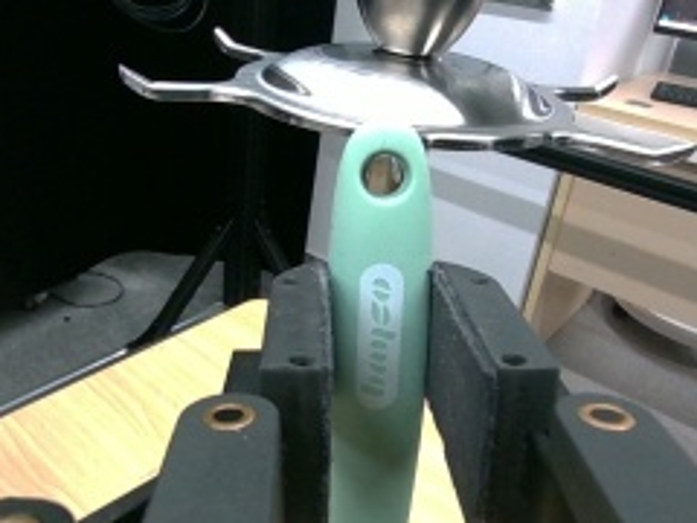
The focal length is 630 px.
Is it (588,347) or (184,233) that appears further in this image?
(184,233)

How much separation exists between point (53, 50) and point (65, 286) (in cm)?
72.8

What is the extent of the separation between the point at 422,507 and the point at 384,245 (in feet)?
1.605

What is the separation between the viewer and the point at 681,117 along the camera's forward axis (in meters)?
1.333

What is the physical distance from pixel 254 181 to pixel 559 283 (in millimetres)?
860

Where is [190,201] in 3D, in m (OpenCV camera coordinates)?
(-0.511, -0.191, 2.021)

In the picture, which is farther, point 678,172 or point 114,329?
point 114,329

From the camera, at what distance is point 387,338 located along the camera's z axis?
4.08 inches

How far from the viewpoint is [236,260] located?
1750 millimetres

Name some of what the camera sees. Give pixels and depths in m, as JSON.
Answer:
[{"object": "mint-green spatula", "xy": [378, 350], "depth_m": 0.105}]

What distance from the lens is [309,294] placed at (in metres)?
0.095

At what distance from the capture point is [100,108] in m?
1.625

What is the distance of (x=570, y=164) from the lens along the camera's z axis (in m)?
1.111

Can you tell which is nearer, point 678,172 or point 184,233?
point 678,172

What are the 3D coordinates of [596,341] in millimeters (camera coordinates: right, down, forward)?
(735, 238, 1895)

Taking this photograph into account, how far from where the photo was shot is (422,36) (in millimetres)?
151

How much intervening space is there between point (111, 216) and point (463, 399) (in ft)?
6.095

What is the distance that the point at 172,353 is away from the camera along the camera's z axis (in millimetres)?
681
